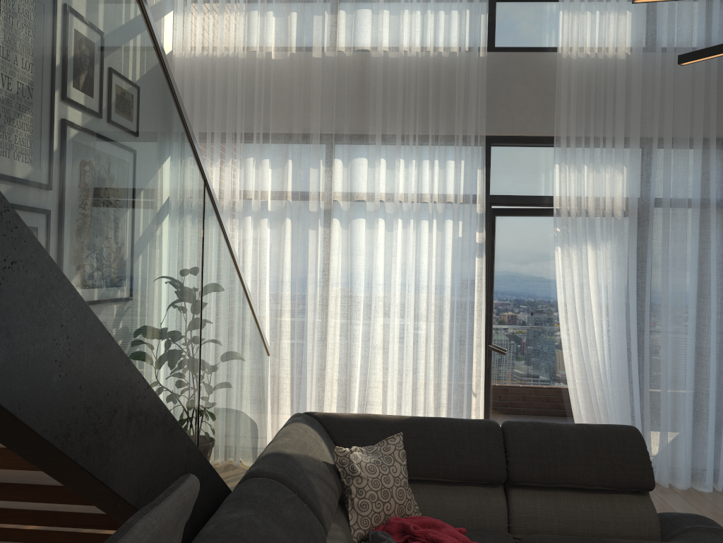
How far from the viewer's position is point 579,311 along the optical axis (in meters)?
4.32

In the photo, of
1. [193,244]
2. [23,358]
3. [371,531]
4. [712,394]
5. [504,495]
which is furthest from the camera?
[712,394]

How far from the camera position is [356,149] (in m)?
4.65

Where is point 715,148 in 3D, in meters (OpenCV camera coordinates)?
(2.45, -0.85, 4.34)

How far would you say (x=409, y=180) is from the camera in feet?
14.8

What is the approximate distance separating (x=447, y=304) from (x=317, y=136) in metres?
1.55

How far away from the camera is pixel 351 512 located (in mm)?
2540

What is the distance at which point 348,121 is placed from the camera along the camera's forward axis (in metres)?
4.52

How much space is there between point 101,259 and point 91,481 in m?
0.47

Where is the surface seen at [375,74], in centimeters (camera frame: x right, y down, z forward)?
(10, -141, 450)

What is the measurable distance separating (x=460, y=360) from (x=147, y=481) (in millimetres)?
3168

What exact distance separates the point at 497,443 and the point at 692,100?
3002 millimetres

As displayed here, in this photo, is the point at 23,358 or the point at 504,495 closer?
the point at 23,358

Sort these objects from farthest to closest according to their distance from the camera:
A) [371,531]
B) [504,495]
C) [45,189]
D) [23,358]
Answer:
[504,495] > [371,531] > [45,189] > [23,358]

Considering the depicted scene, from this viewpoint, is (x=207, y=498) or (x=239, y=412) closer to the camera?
(x=207, y=498)

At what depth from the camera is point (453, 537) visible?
2.38 metres

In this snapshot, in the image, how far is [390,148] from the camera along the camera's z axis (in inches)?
176

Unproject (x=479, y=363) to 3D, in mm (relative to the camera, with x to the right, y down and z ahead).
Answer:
(838, 648, 4437)

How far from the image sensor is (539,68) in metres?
4.59

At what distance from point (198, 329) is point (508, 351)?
132 inches

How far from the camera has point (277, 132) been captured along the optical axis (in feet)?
14.8

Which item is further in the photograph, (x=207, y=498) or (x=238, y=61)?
(x=238, y=61)

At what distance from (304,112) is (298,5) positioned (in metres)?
0.75
